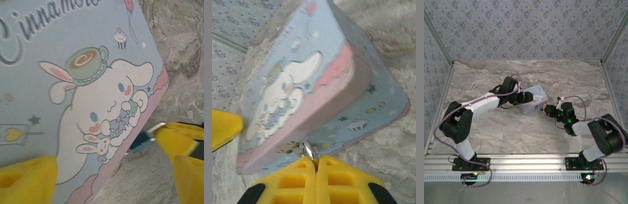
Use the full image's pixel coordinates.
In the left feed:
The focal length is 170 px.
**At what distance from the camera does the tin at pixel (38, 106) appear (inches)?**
3.8 in.

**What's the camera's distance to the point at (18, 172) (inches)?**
2.9 in.

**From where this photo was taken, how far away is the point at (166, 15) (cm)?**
31.0 cm.

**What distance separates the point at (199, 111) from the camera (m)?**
0.402 m.

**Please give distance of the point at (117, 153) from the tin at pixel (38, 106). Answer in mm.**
72 mm.

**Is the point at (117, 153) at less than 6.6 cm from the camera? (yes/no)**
No.

